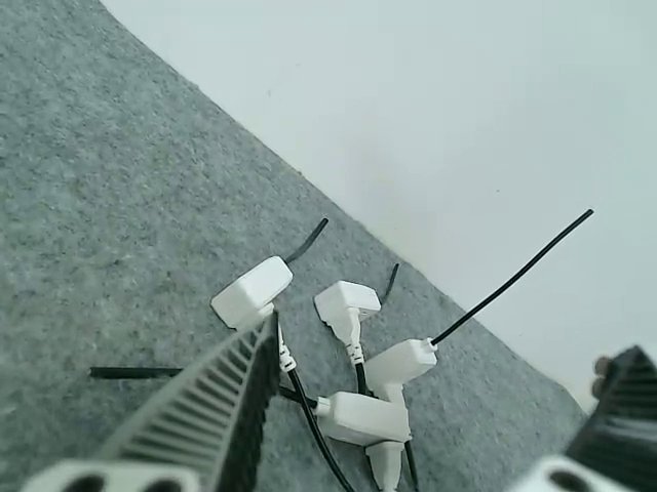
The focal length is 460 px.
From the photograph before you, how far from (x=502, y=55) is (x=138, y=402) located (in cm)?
38.8

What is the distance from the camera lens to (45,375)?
180 mm

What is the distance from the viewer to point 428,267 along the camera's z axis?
0.530 metres

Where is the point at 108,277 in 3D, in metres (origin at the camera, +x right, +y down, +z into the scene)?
(-0.108, 0.015, 0.228)

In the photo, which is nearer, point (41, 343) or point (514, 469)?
point (41, 343)

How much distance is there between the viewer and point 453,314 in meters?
0.526

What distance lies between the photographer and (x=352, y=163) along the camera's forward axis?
0.458 meters

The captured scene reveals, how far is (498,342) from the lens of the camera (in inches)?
22.49

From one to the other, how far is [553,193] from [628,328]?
24.9cm

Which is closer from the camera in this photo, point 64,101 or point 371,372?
point 64,101

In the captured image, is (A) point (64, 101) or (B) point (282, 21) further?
(B) point (282, 21)

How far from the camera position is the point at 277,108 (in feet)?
1.394

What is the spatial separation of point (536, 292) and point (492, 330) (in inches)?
2.89

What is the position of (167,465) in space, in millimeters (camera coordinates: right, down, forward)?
(-26, 36, 76)

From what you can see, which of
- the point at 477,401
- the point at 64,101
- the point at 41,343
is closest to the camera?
the point at 41,343

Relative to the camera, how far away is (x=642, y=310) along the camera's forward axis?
1.891 ft

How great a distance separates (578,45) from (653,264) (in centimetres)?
28.7

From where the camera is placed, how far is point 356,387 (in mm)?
315

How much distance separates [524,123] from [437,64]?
104mm

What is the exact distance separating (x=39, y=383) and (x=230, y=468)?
0.135 m

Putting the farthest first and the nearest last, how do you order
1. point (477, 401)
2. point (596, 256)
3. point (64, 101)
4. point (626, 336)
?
1. point (626, 336)
2. point (596, 256)
3. point (477, 401)
4. point (64, 101)

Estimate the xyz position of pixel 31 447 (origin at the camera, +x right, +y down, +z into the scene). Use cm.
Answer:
(-10.4, 7.0, 16.2)

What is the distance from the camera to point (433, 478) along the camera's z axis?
313 mm
